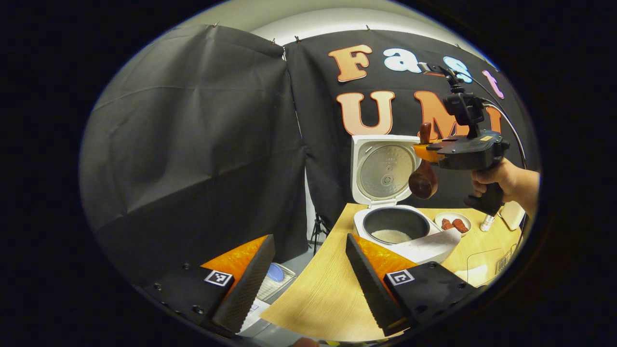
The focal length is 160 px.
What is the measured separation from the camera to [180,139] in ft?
1.191

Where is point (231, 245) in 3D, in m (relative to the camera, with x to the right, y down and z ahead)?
(-0.338, 0.350, 0.559)

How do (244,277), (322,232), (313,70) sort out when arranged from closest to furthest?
(244,277) < (313,70) < (322,232)

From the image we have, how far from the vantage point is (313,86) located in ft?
2.816

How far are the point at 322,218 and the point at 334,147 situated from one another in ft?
2.147

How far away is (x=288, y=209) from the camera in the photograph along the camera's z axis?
0.947m

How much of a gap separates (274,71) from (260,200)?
2.897ft

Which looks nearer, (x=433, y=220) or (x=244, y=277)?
(x=244, y=277)

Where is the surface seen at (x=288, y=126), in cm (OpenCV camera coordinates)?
(-11.7, -33.9, 88.1)

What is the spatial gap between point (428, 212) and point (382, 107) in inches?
26.60

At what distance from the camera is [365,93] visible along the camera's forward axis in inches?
27.83

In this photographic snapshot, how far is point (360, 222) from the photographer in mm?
420

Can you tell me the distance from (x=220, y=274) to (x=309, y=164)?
101.7 cm

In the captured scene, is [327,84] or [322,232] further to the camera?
[322,232]

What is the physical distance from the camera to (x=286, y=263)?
3.836 ft

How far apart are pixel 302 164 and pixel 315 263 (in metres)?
0.734

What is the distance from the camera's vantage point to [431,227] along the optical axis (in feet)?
0.984

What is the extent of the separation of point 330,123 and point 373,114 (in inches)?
11.46

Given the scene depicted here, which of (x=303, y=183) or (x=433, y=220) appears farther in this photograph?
(x=303, y=183)

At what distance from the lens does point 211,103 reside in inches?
17.47

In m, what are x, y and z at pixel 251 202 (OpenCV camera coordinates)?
(-0.257, 0.140, 0.672)

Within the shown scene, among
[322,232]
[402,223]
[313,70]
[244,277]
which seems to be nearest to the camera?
[244,277]

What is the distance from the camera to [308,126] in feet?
3.190
